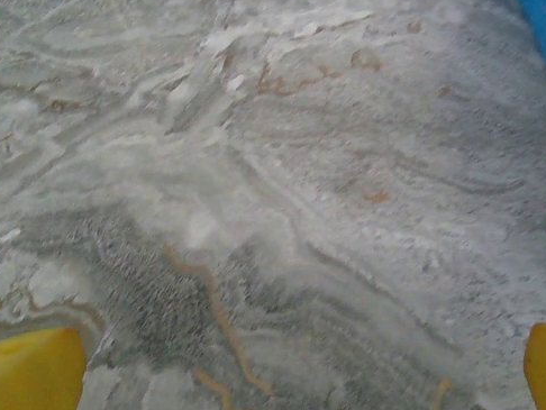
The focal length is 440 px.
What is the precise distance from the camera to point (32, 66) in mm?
224

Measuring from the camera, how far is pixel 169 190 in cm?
17.4

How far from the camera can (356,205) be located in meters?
0.161

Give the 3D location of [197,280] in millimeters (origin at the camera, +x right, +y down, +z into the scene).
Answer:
(-26, 26, 153)

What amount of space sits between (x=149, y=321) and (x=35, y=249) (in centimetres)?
5.6

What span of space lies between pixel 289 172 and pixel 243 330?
2.46 inches

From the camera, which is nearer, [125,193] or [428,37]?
[125,193]

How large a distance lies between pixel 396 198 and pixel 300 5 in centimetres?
12.6

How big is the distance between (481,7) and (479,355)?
17.1 cm

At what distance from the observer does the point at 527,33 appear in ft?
0.650

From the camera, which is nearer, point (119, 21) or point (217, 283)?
point (217, 283)

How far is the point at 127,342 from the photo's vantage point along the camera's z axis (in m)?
0.145

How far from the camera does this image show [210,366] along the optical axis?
0.138m

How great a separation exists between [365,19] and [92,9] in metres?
0.151

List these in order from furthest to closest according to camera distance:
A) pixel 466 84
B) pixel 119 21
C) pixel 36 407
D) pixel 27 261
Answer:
pixel 119 21, pixel 466 84, pixel 27 261, pixel 36 407

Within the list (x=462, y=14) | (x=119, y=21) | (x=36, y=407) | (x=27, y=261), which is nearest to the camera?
(x=36, y=407)

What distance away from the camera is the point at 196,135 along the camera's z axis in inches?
7.38

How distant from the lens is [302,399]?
13.0 centimetres

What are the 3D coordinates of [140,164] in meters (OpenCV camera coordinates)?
(-0.054, -0.017, 0.183)

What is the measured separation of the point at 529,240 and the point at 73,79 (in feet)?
0.689

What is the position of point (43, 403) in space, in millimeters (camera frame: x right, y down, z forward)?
(-43, 37, 85)

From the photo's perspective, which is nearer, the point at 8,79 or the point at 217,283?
the point at 217,283

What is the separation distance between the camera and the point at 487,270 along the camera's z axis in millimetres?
143
